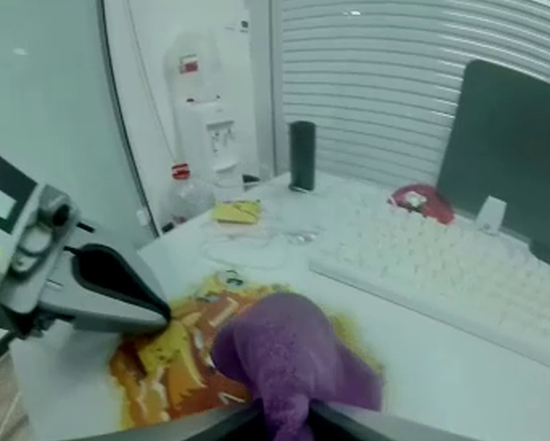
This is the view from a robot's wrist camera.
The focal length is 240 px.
(1) Estimate depth: the purple cloth near <279, 358>. Measure in inches. Just the number.
Solution: 4
(2) Estimate depth: pixel <105, 173>. Measure in inches. Just the number.
Solution: 44
(3) Estimate depth: pixel <145, 399>. Measure in inches. Just the number.
Solution: 5
(4) Estimate depth: pixel <71, 356>. Measure in inches. Just the number.
Solution: 7
